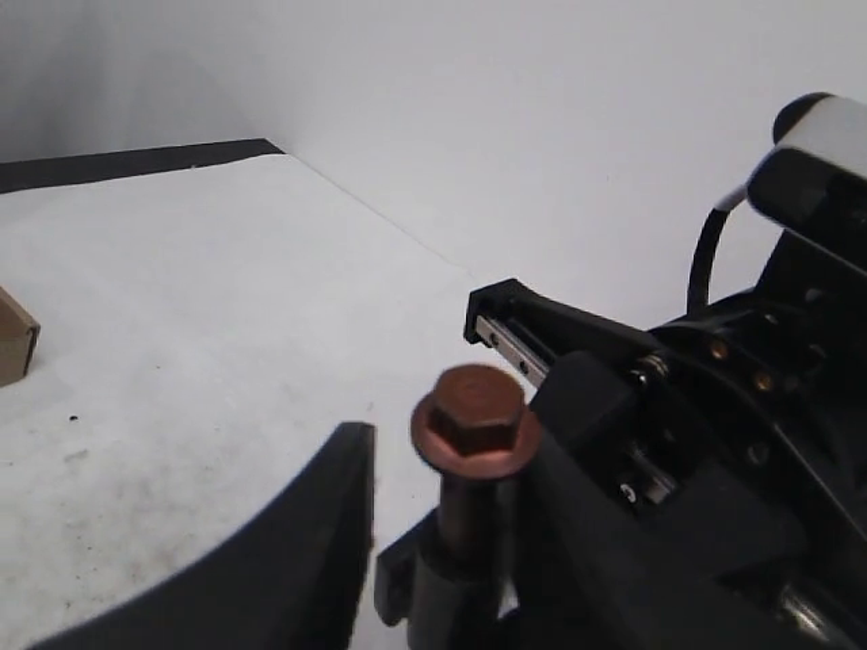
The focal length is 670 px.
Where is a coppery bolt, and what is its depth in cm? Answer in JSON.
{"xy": [477, 402], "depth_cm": 9.1}
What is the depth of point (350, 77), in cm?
78.4
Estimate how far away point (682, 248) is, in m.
0.667
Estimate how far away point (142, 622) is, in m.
0.061
